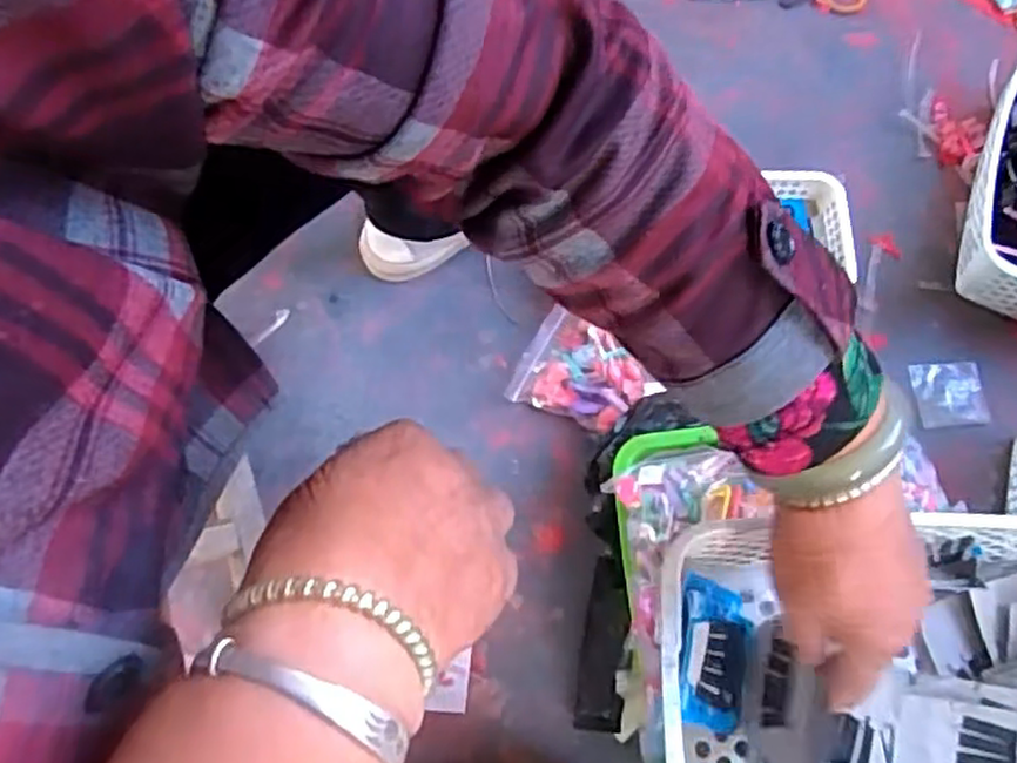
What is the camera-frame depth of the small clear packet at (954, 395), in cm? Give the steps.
Opposite edges: (912, 394), (984, 394)
Physical size parallel to the image plane ≈ 6.7 cm
Apparent size = 984 - 912 = 72 px
Focal length ≈ 820 px
Distance = focal length * physical size / apparent size = 820 * 6.7 / 72 = 76.3 cm
